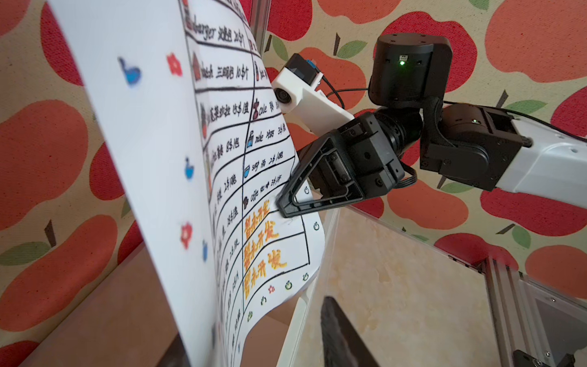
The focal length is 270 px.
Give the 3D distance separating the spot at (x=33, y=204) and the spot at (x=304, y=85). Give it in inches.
14.7 inches
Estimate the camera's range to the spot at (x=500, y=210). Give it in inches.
27.3 inches
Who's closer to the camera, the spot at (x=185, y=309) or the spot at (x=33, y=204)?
the spot at (x=185, y=309)
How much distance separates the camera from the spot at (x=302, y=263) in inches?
9.1 inches
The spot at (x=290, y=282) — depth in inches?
8.8 inches
